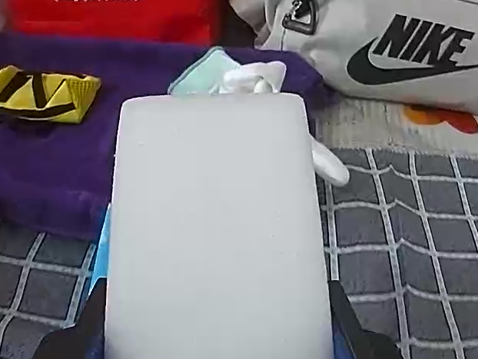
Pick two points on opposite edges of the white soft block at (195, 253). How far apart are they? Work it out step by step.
Real span ≈ 5.0 cm
Edges: (110, 255), (323, 251)
Span in pixels = √((323 − 110)² + (255 − 251)²) = 213 px
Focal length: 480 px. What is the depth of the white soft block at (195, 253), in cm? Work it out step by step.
Depth = focal length × real span ÷ span in pixels = 480 × 5.0 ÷ 213 = 11.3 cm
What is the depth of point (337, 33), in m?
0.409
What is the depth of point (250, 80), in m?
0.364
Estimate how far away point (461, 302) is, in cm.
28.7
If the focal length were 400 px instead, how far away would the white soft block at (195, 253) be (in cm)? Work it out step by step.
Depth = focal length × real span ÷ span in pixels = 400 × 5.0 ÷ 213 = 9.4 cm
